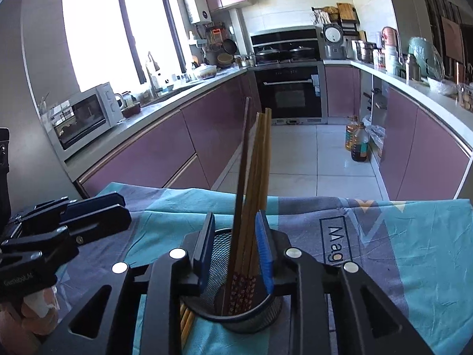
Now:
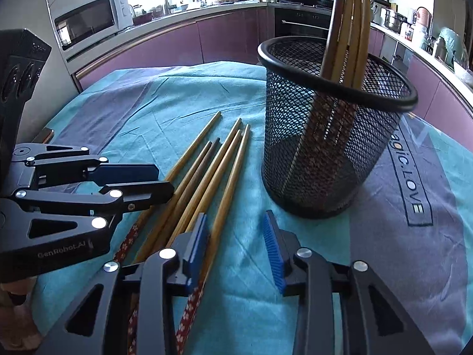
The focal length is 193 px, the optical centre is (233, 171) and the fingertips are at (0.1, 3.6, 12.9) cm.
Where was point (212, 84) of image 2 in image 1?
[183, 224]
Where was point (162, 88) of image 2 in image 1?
[148, 225]
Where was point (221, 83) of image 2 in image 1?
[190, 223]
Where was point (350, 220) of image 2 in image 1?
[270, 334]
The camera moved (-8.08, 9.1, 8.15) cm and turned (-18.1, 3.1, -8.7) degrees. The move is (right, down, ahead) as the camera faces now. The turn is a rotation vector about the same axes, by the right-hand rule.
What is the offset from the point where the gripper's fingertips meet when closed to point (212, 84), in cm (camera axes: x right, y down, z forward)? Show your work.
Same point in image 1: (183, 224)
Lens distortion: too large to triangulate
Depth by eye ≈ 24.5 cm
Right of the camera ≈ -2.9 cm
Down from the camera ≈ -11.9 cm
From the fingertips = (right, down, depth) - fingertips = (-2.9, -11.9, 24.5) - (0.1, 3.6, 12.9) = (-3.0, -15.5, 11.6) cm
Between the fingers? no
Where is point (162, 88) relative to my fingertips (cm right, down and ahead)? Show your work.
Same point in image 1: (148, 225)
Lens distortion: too large to triangulate
Depth by eye ≈ 25.6 cm
Right of the camera ≈ -10.6 cm
Down from the camera ≈ -12.4 cm
From the fingertips = (right, down, depth) - fingertips = (-10.6, -12.4, 25.6) - (0.1, 3.6, 12.9) = (-10.7, -16.0, 12.7) cm
Between the fingers? no
